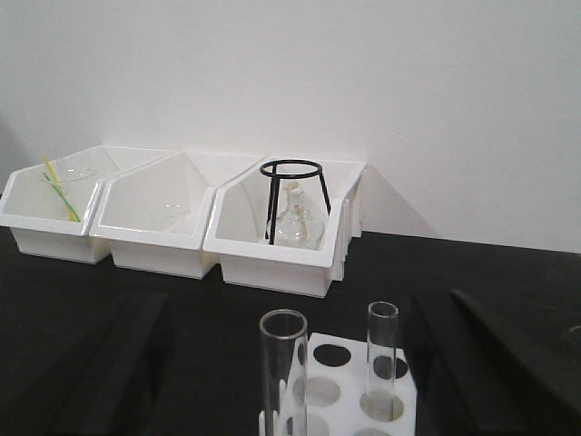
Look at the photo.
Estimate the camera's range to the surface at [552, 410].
I'd estimate 64 mm.
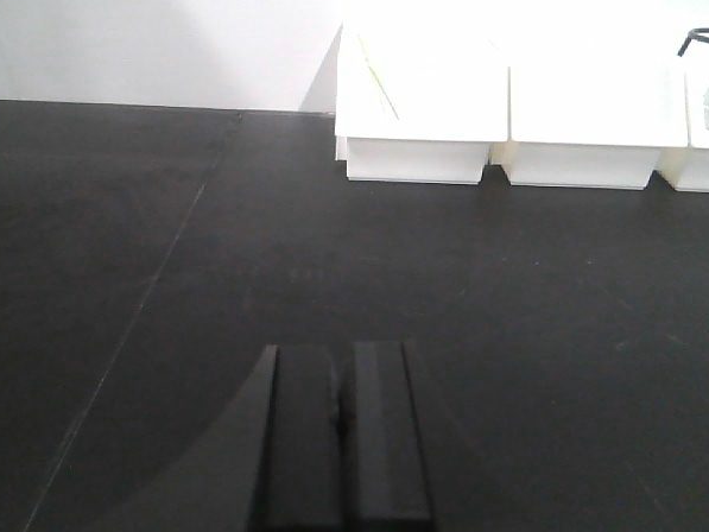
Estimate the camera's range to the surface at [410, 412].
I'd estimate 91 mm.
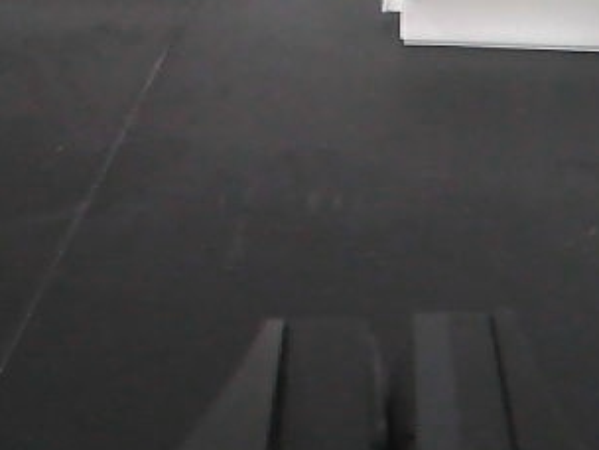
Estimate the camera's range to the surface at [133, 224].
I'd estimate 418 mm.
